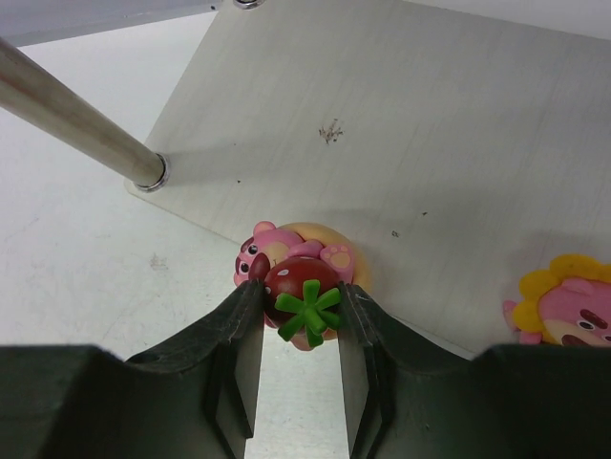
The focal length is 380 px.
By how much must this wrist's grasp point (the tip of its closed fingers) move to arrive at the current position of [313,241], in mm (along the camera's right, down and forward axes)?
(7, -13, 10)

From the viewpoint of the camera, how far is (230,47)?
28.0 centimetres

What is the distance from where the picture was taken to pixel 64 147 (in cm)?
38.1

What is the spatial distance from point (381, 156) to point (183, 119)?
0.479ft

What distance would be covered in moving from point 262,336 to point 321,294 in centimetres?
2.6

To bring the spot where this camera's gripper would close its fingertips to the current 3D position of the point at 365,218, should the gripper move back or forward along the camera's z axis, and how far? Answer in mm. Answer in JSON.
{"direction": "forward", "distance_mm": 75}

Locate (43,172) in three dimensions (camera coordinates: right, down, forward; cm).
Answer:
(-26.5, -5.7, 37.8)

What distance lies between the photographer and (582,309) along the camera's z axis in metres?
0.142

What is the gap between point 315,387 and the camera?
267 mm

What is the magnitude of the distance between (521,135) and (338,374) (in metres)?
0.194

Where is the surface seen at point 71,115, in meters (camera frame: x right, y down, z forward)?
(-0.118, -0.057, 0.188)

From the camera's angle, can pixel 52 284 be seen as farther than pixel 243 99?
Yes

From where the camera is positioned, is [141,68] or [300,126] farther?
[141,68]

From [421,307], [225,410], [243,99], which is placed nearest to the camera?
[225,410]

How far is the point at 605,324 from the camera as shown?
0.451ft

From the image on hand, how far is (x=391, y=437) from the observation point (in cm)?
6.3

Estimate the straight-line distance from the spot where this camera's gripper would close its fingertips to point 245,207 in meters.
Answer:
0.105

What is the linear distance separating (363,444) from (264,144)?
199 mm

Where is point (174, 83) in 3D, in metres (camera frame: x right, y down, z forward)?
(-0.128, -0.142, 0.369)

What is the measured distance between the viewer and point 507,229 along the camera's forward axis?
20.4cm

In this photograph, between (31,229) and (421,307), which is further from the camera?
(31,229)

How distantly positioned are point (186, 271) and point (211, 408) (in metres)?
0.262

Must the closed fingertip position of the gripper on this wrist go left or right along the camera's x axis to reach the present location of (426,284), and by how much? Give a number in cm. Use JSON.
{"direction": "right", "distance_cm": 7.0}

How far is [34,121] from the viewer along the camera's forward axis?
7.13 inches

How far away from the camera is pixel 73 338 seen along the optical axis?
0.322 m

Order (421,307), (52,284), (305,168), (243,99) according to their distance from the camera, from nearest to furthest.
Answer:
1. (421,307)
2. (305,168)
3. (243,99)
4. (52,284)

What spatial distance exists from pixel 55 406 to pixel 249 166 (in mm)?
228
